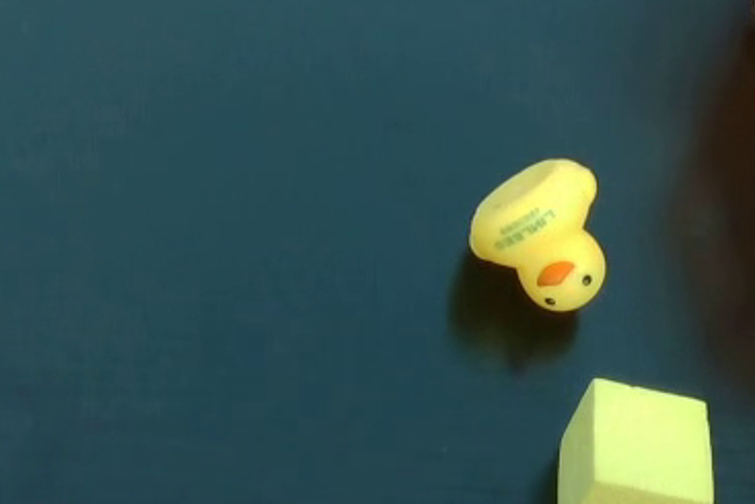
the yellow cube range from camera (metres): 0.364
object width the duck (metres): 0.049
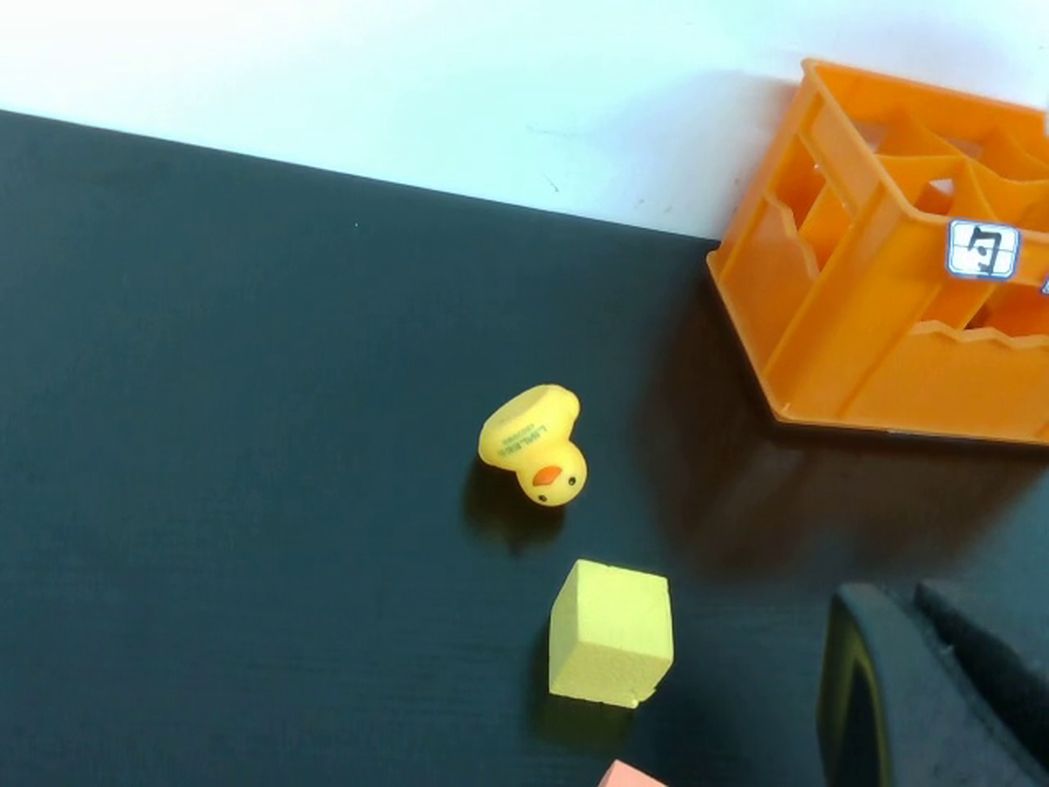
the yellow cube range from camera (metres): 0.362
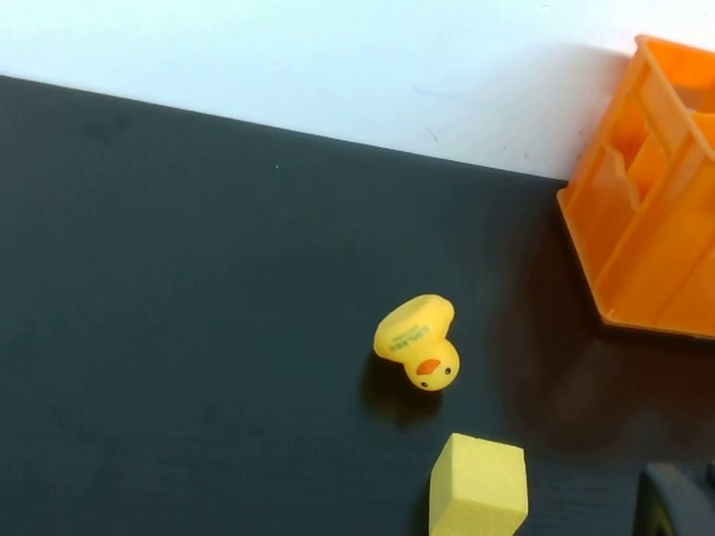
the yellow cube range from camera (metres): 0.357
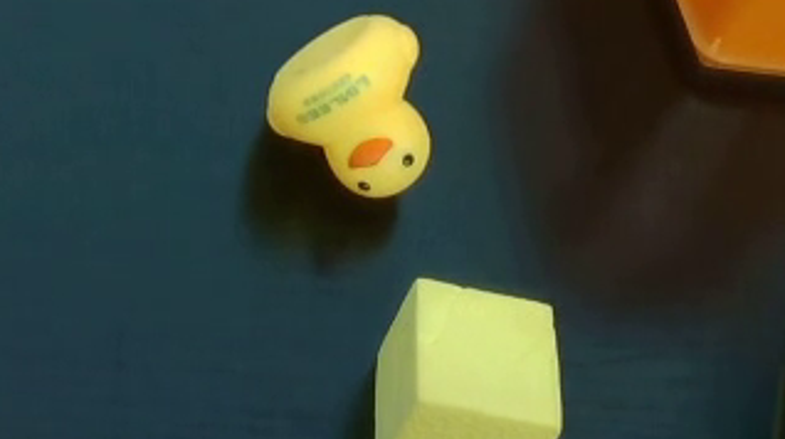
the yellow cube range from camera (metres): 0.366
